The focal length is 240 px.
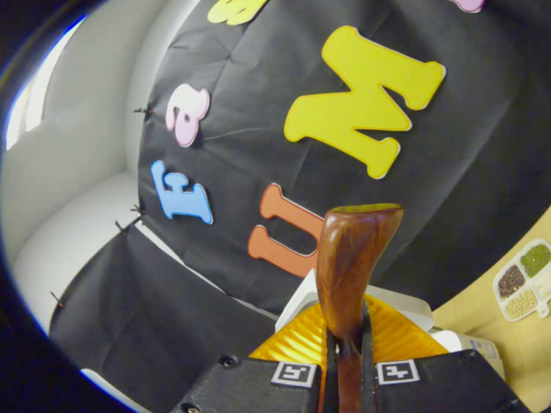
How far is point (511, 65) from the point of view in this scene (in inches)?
8.64

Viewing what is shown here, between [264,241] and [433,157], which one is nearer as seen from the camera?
[433,157]

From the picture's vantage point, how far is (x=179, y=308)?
0.867 m

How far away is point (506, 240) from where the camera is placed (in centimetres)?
38.5

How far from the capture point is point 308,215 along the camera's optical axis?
0.650m

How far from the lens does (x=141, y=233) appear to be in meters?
1.111

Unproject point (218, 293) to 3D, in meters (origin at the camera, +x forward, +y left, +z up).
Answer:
(0.935, 0.267, -0.415)

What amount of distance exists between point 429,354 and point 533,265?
457 millimetres

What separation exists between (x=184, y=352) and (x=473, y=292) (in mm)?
1042

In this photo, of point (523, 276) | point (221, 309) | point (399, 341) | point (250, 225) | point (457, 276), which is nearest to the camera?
point (399, 341)

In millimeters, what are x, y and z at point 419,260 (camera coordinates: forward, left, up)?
(535, -381, -174)

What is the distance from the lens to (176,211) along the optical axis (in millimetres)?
947

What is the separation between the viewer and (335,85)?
47.2cm

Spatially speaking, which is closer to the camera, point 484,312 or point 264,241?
point 484,312

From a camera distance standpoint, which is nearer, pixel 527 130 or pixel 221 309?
pixel 527 130

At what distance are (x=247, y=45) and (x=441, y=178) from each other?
0.676 metres

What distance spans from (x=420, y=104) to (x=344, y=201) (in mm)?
331

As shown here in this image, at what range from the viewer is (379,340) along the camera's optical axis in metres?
0.079

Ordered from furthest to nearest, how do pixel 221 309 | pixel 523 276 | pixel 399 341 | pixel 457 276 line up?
1. pixel 221 309
2. pixel 457 276
3. pixel 523 276
4. pixel 399 341

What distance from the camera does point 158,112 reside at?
2.654 ft

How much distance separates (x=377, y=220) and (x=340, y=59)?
21.48 inches

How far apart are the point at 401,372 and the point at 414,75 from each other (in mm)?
570

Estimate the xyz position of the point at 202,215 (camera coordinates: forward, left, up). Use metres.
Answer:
(0.871, 0.283, -0.039)
